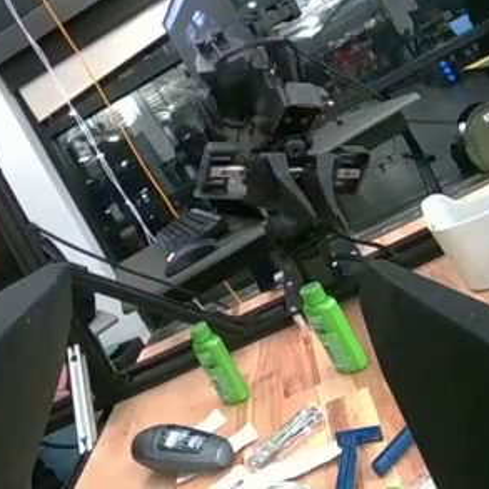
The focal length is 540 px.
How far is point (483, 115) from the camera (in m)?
3.329
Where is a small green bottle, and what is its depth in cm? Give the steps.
Pixel: (209, 349)
Opposite edges: (195, 324), (240, 401)
Span in pixels = √((240 − 195)² + (401 − 324)²) = 89 px
True span ≈ 10.0 cm
Depth = focal length × true span / span in pixels = 540 × 10.0 / 89 = 60.7 cm
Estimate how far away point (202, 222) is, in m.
1.303
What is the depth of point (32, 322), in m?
0.083
